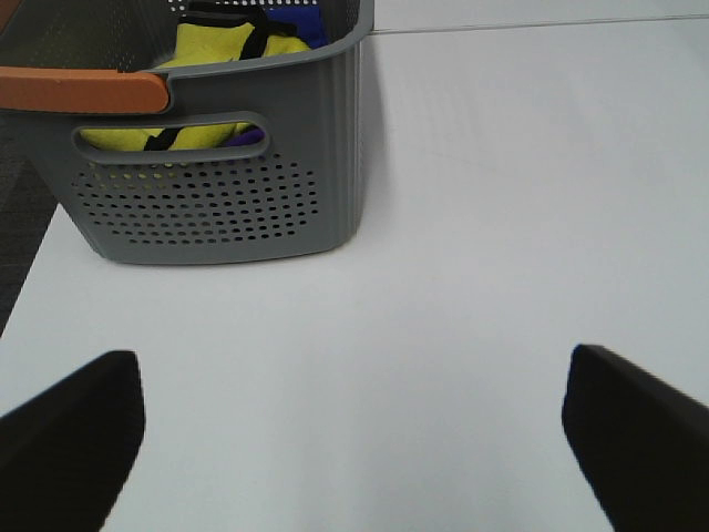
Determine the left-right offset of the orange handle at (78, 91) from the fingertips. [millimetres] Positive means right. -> -135
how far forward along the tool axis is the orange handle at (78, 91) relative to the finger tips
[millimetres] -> 187
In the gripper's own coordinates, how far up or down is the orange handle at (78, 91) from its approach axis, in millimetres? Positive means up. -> +45
